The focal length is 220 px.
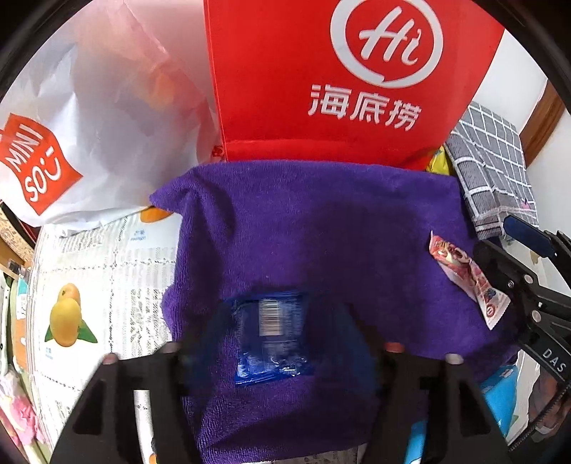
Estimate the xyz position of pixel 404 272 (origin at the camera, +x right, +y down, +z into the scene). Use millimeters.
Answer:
(108, 21, 171)

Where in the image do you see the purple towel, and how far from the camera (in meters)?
(321,228), 0.182 meters

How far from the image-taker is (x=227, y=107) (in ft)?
0.420

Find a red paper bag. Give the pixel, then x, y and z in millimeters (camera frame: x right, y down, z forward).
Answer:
(343,82), at (42, -113, 114)

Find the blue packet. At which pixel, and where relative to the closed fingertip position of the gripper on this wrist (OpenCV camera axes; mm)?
(273, 337), offset (-5, 21, -1)

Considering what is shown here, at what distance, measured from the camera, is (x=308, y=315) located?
0.495 ft

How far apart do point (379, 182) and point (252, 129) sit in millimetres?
122

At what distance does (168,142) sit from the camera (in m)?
0.141

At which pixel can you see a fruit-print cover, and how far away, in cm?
(104,271), 15.3 cm

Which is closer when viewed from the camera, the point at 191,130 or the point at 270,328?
the point at 270,328

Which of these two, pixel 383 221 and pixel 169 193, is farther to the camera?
pixel 383 221

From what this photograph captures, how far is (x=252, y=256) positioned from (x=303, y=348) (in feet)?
0.257

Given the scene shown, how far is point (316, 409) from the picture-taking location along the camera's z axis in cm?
11.8

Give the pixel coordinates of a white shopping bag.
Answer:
(96, 118)

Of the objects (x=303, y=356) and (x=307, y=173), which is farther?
(x=307, y=173)

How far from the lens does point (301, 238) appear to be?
6.96 inches

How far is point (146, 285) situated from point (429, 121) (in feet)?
0.926

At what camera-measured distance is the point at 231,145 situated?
0.162 metres

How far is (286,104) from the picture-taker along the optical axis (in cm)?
13.1

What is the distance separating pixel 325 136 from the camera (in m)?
0.161

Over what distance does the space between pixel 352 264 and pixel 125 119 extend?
20.0cm

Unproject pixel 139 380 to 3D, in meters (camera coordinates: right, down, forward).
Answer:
(-0.056, 0.052, 0.061)
